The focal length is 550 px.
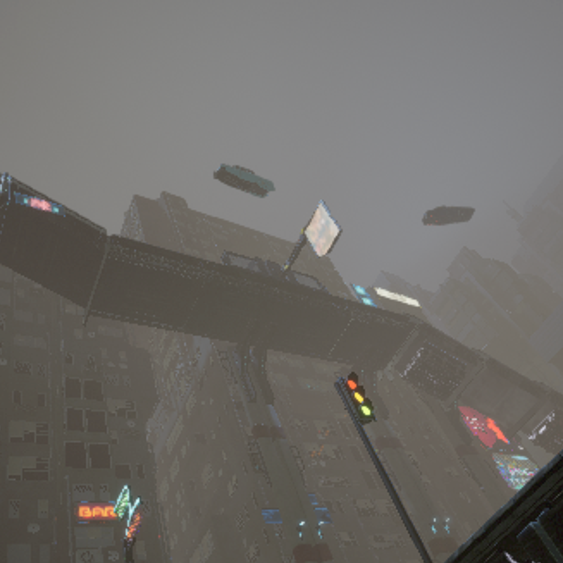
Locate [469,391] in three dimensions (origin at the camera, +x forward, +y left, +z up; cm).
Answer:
(4773, -1717, -1008)

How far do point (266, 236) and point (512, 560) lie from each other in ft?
237

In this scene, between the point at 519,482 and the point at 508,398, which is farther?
the point at 519,482

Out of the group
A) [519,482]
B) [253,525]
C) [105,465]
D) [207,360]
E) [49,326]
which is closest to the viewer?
[105,465]

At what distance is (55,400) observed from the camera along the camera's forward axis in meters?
38.9

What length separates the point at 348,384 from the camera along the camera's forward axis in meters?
21.0

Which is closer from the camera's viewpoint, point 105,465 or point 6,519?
point 6,519

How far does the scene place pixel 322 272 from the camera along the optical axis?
76654mm

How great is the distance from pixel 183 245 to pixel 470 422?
126ft

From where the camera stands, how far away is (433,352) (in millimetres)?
45412

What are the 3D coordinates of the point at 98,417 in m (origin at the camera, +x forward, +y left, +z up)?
(37.90, 12.25, -9.47)

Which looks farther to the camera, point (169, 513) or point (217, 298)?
point (169, 513)

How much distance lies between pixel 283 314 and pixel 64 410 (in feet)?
52.0

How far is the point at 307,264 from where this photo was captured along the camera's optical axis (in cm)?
8059

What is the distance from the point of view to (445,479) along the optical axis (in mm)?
49062

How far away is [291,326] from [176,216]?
33.4 metres

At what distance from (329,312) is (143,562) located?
2100 cm

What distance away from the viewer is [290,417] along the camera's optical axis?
157ft

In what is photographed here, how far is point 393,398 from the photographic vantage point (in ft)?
191

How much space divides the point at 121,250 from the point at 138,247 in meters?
1.09

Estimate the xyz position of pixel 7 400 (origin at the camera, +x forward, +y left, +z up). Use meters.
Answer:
(35.82, 17.01, -7.74)

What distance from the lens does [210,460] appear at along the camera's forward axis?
48763 millimetres

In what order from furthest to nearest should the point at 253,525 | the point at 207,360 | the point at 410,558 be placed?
the point at 207,360
the point at 410,558
the point at 253,525
